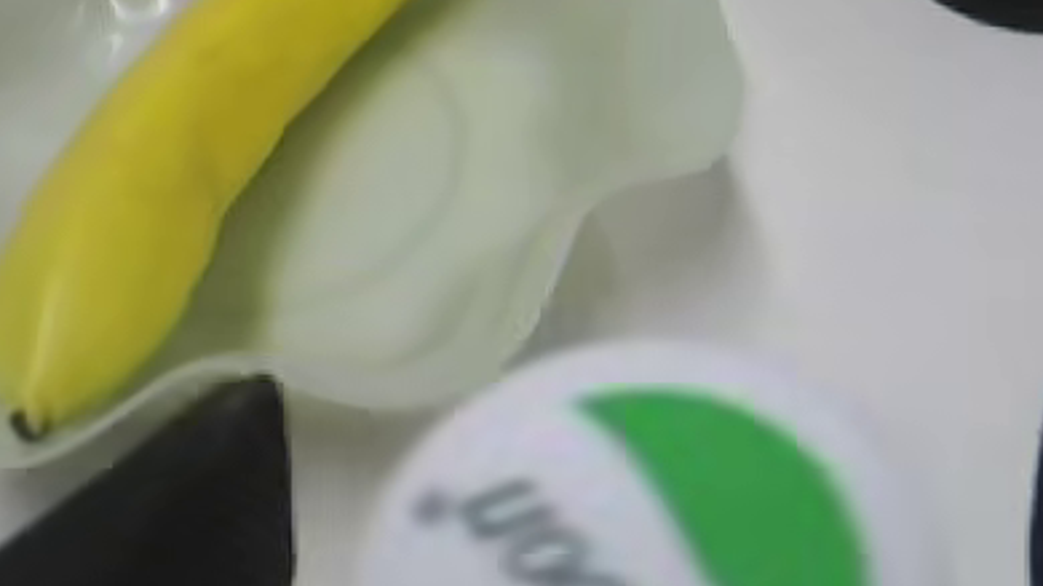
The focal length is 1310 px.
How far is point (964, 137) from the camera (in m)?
0.311
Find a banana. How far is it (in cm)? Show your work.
Location: (225, 103)
Endpoints: (177, 16), (302, 108)
Size in the image = sqrt((302 - 177)^2 + (108 - 16)^2) = 155 px
True size ≈ 3.2 cm
Distance from the camera = focal length * true size / size in the image = 1310 * 3.2 / 155 = 27.0 cm
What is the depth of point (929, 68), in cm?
32.6
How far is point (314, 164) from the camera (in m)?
0.294
